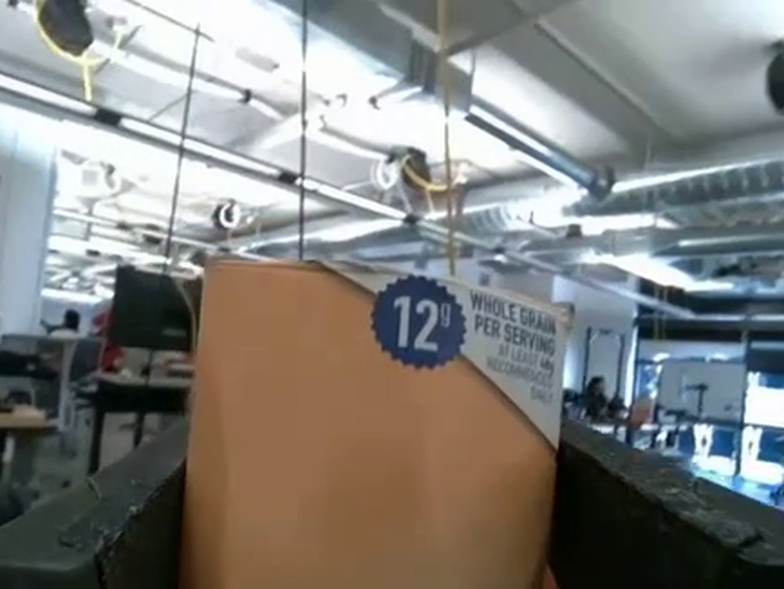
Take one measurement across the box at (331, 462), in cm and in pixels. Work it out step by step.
True span ≈ 5.1 cm
Edge pixels: (191, 450), (552, 481)
Apparent span = √((552 - 191)² + (481 - 450)²) = 362 px
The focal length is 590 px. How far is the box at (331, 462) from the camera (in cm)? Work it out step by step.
Distance = focal length · true span / apparent span = 590 · 5.1 / 362 = 8.3 cm
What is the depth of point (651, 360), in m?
4.821
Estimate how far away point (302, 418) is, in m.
0.074
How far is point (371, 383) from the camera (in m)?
0.076
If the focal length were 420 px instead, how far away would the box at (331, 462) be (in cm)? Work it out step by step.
Distance = focal length · true span / apparent span = 420 · 5.1 / 362 = 5.9 cm
